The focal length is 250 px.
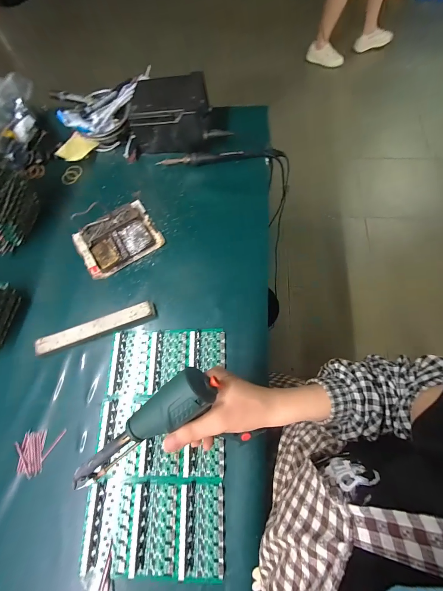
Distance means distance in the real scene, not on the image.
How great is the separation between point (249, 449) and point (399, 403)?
20.5 centimetres

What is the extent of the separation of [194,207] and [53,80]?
1220 mm

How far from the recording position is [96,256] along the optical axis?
47.2 centimetres

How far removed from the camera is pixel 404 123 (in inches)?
58.52

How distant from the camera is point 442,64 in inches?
57.38

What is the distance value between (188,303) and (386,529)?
0.350 meters

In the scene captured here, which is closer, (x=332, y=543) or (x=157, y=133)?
(x=332, y=543)

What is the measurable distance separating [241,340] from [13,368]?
38.1 cm

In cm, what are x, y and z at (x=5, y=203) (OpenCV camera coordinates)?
(-37.7, -16.1, 44.5)

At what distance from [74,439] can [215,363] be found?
0.787 feet

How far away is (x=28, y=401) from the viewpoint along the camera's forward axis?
0.411 m

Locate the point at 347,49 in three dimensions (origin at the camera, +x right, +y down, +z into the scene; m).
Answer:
(0.843, -1.643, 1.698)

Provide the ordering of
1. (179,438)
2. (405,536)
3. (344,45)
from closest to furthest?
1. (405,536)
2. (179,438)
3. (344,45)

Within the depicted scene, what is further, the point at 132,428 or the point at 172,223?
the point at 172,223

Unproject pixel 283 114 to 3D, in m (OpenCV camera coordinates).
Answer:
(0.376, -1.095, 1.538)

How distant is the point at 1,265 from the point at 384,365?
2.098ft

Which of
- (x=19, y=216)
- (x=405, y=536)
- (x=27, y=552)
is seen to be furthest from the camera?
(x=19, y=216)

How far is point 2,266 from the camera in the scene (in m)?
0.469

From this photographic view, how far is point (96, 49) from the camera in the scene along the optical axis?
47.86 inches

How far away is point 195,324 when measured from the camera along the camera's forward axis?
426 mm

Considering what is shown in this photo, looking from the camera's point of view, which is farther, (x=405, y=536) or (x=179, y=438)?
(x=179, y=438)

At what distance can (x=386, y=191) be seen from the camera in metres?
1.323

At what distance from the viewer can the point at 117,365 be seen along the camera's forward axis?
41.0 centimetres
